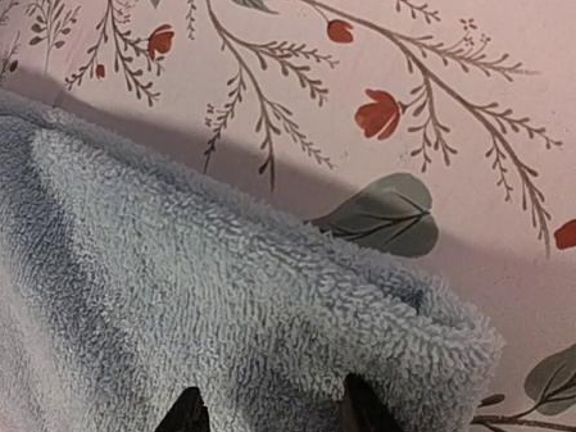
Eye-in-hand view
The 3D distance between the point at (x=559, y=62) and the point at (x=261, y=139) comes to 77 mm.
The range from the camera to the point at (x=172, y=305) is 112 mm.
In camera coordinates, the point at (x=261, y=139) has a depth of 114 mm.
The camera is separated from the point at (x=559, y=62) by 80 mm.
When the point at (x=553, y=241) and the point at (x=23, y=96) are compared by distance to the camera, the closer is the point at (x=553, y=241).
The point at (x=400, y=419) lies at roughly 88 mm from the camera.
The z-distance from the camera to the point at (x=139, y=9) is 136 mm.
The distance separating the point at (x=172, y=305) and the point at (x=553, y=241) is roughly 94 mm.
